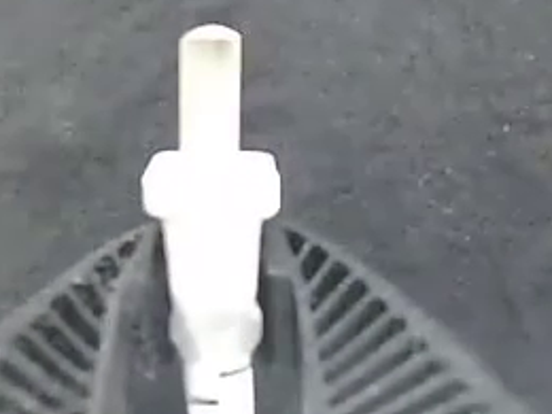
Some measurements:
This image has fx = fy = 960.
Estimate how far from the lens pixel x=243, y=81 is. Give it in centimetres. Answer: ~17 centimetres
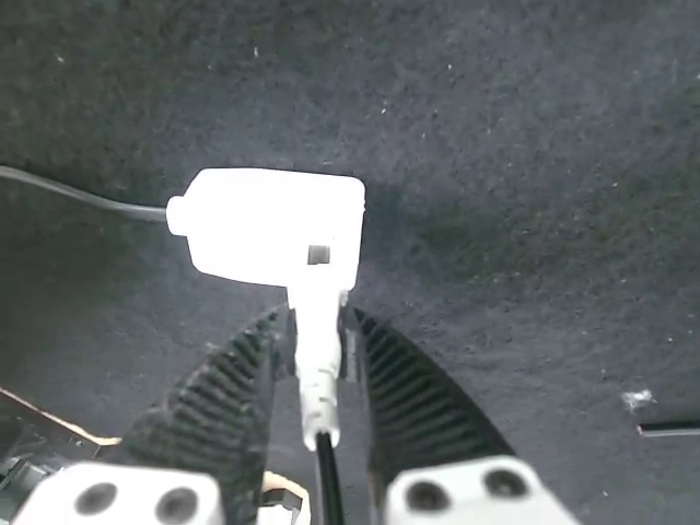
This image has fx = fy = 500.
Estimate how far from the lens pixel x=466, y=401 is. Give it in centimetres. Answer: ~10 centimetres
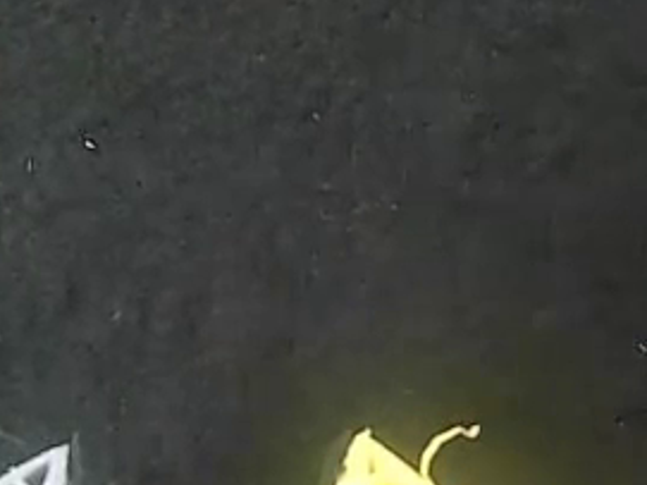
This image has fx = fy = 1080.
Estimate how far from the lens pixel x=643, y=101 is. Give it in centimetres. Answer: ~21 centimetres
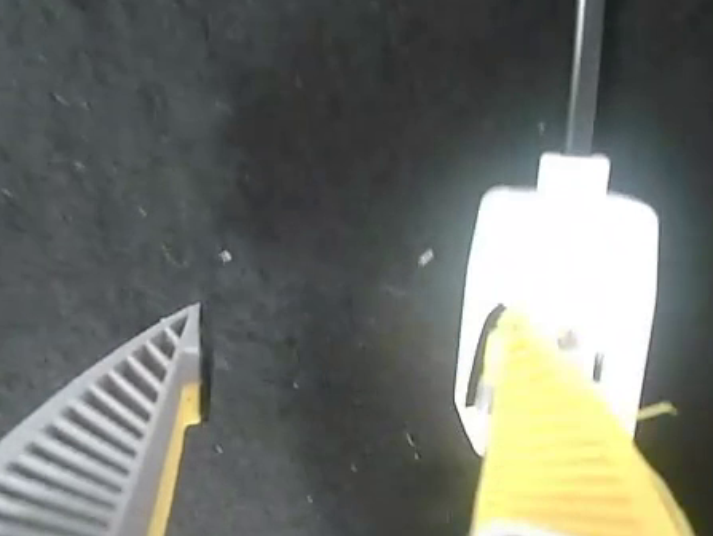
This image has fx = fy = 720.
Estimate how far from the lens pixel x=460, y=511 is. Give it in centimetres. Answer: ~17 centimetres
